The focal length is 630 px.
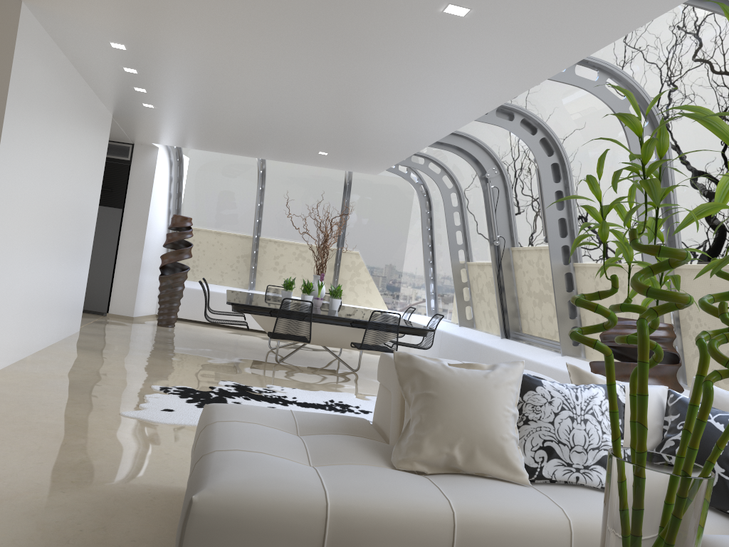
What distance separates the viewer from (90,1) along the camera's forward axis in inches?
177

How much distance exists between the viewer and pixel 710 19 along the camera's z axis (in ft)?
13.4

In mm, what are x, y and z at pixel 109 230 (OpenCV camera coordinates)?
(-4237, -715, 10481)

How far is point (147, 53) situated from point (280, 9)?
1.93 meters

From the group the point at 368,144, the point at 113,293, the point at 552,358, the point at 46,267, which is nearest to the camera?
the point at 46,267

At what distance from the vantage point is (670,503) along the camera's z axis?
1209 mm

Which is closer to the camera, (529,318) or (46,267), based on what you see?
(46,267)

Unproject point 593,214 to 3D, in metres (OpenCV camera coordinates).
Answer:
(0.52, -0.13, 1.42)

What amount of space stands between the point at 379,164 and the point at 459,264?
6.71ft

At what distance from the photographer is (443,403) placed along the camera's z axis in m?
2.67

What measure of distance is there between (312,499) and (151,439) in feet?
7.59

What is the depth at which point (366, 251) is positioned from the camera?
457 inches

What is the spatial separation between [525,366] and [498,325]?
1956 mm

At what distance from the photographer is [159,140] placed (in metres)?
9.83

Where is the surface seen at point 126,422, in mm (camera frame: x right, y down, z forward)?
(-1661, 1036, 4405)

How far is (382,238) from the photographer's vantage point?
11.5 meters

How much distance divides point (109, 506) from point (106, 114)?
634cm

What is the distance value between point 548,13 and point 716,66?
1.61m

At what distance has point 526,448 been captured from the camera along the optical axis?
8.90 feet

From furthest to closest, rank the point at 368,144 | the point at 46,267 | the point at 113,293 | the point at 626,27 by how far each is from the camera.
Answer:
1. the point at 113,293
2. the point at 368,144
3. the point at 46,267
4. the point at 626,27

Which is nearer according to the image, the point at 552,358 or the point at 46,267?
the point at 46,267

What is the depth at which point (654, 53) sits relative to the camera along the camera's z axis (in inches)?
185

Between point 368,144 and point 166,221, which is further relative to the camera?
point 166,221
